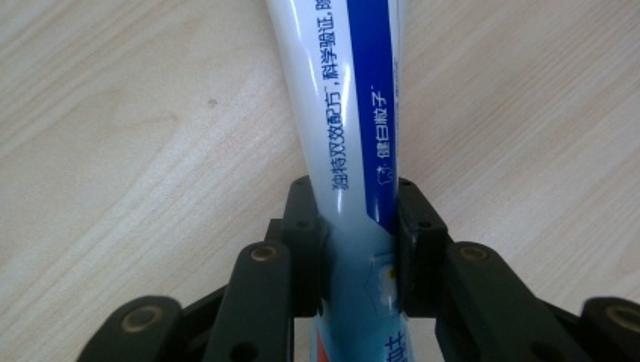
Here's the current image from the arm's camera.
- How far is the toothpaste tube located at (352,113) from me, looking through this camera?
[1] 4cm
[2] 8cm
- [2]
- How far from the camera would you say the spot at (27,42) is?
[1] 2cm
[2] 3cm
[3] 12cm
[4] 6cm
- [3]
- How far is it from the spot at (384,258) over to the toothpaste tube located at (352,113)?
[1] 2cm
[2] 4cm
[3] 7cm
[4] 14cm
- [2]
- Determine whether the spot at (6,239) is located at a distance greater than 20cm from the camera.
[1] No
[2] Yes
- [1]
